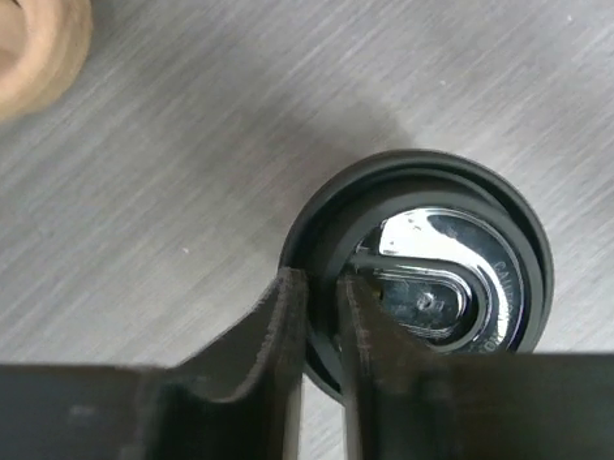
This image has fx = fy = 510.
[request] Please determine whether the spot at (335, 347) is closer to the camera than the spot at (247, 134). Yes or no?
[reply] yes
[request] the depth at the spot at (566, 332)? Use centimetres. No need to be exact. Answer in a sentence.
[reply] The range from the camera to the spot at (566, 332) is 28 centimeters.
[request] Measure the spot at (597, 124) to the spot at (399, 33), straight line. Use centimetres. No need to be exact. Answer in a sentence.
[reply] The distance from the spot at (597, 124) to the spot at (399, 33) is 11 centimeters.
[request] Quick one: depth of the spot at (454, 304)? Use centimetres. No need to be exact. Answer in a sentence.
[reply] The spot at (454, 304) sits 15 centimeters from the camera.
